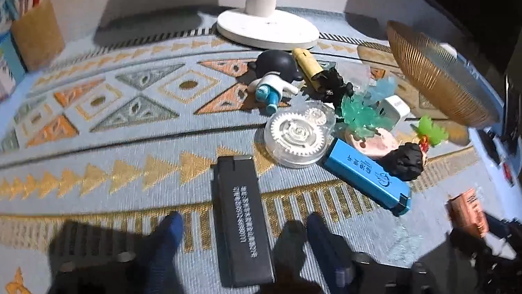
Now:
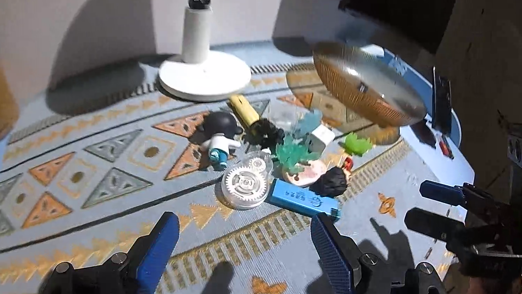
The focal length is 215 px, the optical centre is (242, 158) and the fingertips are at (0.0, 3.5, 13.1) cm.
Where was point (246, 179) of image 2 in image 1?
[298, 128]
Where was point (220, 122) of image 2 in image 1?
[276, 61]
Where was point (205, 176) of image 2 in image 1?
[246, 118]
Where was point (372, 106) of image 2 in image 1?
[453, 92]
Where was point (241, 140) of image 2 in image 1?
[299, 90]
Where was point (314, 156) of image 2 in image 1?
[388, 123]
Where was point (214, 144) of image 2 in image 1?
[265, 81]
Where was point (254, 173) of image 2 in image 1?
[311, 124]
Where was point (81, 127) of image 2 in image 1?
[119, 58]
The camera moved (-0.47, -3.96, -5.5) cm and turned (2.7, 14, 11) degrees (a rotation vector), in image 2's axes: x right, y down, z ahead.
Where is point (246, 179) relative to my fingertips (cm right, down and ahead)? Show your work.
In image 1: (298, 128)
Lens distortion: small
Without the rotation = (298, 128) rotated by (-2.7, -14, -11) degrees = (239, 134)
Shift in y = 134 - 179 = -45 px
Pixels from centre = 134 - 158 = -24 px
Depth = (focal length · move down - pixels from centre · move ahead) / shift = (215 · (-3.96) - (-24) · (-5.5)) / (-45) = (-851.4 - 132) / (-45) = -983.4 / (-45) = 21.9 cm
Right of the camera = (x - centre x) · depth / focal length = (246 - 242) · 21.9 / 215 = 0.4 cm
Down from the camera = (y - centre y) · depth / focal length = (179 - 158) · 21.9 / 215 = 2.1 cm
Offset = (right, down, depth) - fingertips = (0.4, 2.1, 21.9) - (0.0, 3.5, 13.1) = (0.4, -1.4, 8.8) cm
Between the fingers? no
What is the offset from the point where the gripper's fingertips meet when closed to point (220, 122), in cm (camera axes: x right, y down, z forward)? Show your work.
In image 1: (276, 61)
Lens distortion: too large to triangulate
Depth by eye ≈ 23.7 cm
Right of the camera ≈ -2.6 cm
Down from the camera ≈ -4.0 cm
Offset = (right, down, depth) - fingertips = (-2.6, -4.0, 23.7) - (0.0, 3.5, 13.1) = (-2.6, -7.5, 10.6) cm
Between the fingers? no
